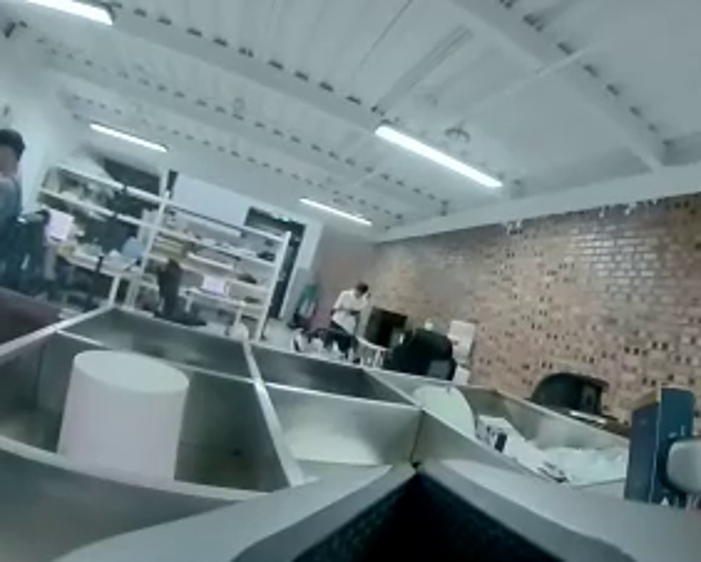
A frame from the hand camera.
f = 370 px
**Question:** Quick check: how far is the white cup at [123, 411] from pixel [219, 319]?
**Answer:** 15.2ft

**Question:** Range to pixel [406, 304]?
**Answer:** 15.4ft

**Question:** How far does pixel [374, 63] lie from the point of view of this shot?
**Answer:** 8.0ft

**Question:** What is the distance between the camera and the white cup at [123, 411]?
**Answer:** 0.7ft

